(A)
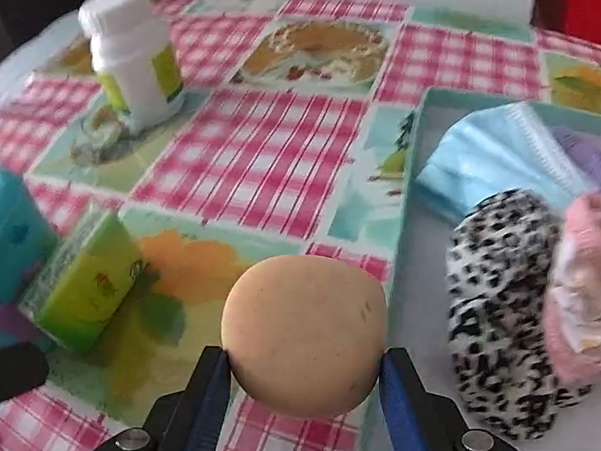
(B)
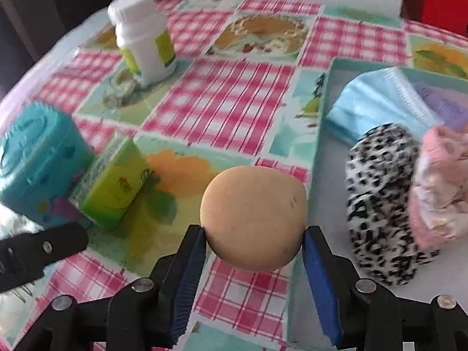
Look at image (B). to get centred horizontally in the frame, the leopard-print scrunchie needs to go left.
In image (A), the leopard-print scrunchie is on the right.
